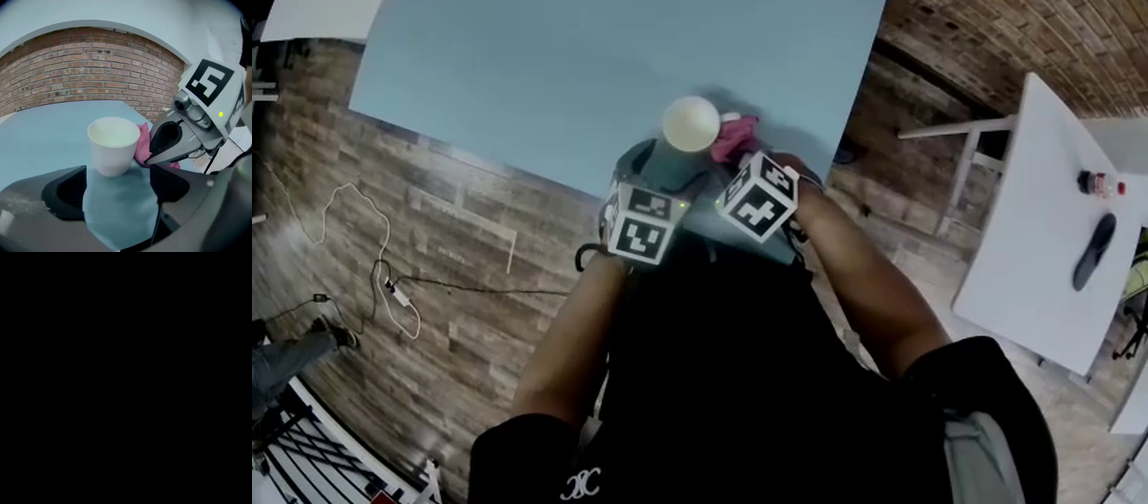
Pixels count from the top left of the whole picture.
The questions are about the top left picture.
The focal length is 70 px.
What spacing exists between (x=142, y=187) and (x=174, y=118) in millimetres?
142

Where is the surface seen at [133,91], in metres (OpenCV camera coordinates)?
(0.083, -0.353, 0.722)

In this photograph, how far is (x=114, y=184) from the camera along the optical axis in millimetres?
117

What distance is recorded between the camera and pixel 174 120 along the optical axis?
0.121 m

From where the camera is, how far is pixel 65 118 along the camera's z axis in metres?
0.287

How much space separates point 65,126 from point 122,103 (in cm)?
47.3

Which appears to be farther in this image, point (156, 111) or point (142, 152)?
point (156, 111)

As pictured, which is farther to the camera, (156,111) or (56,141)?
(156,111)

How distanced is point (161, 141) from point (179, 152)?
0.053 meters

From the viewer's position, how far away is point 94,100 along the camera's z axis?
0.622 metres

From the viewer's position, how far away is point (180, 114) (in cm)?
11.2

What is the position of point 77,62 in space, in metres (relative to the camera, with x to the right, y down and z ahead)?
(-0.363, -0.519, 0.409)

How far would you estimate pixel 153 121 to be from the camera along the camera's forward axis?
3.447 ft

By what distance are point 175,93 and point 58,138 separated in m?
1.285

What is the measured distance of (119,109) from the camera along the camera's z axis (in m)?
0.465

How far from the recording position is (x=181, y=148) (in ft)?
0.311

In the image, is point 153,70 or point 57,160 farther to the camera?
point 153,70
